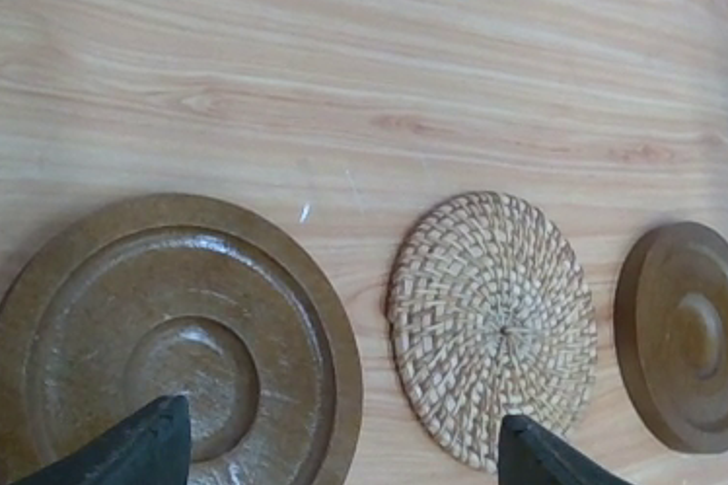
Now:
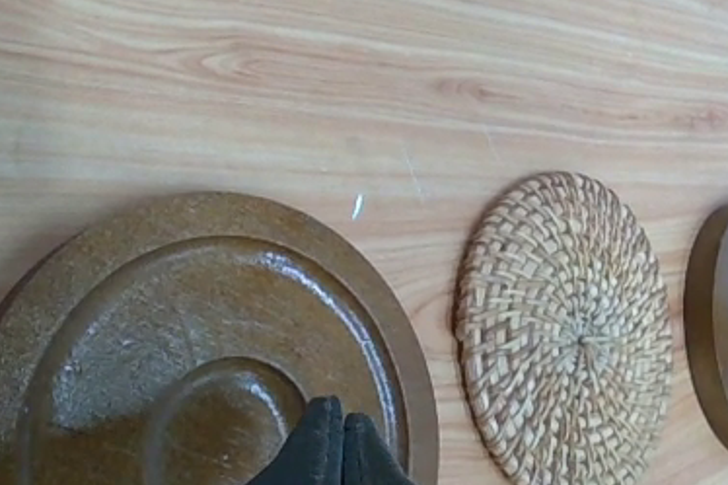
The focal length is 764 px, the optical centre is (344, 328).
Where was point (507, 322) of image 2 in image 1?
[432, 309]
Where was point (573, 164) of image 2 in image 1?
[502, 186]
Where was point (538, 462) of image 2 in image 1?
[458, 425]
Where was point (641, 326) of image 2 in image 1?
[564, 323]
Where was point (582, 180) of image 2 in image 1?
[509, 199]
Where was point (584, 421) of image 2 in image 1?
[505, 397]
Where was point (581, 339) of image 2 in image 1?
[503, 329]
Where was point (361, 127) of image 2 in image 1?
[310, 152]
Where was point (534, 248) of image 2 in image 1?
[460, 252]
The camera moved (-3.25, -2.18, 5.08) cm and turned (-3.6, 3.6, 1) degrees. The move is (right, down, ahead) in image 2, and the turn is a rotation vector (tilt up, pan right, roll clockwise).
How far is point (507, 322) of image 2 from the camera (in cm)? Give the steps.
Same point in image 1: (432, 309)
Lens distortion: small
With the camera's turn undone = (432, 309) rotated by (3.6, -3.6, -1) degrees = (383, 260)
Shift in x = 383 - 507 = -124 px
Pixels from centre = 383 - 344 = 39 px
Depth = (focal length * move right - pixels from centre * move ahead) / shift = (764 * (-3.25) - 39 * 5.08) / (-124) = (-2483 - 198.12) / (-124) = -2681.12 / (-124) = 21.6 cm
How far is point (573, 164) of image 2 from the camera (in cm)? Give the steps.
Same point in image 1: (502, 186)
Lens distortion: small
With the camera's turn undone = (502, 186) rotated by (3.6, -3.6, -1) degrees = (451, 135)
Shift in x = 451 - 573 = -122 px
Pixels from centre = 451 - 344 = 107 px
Depth = (focal length * move right - pixels from centre * move ahead) / shift = (764 * (-3.25) - 107 * 5.08) / (-122) = (-2483 - 543.56) / (-122) = -3026.56 / (-122) = 24.8 cm
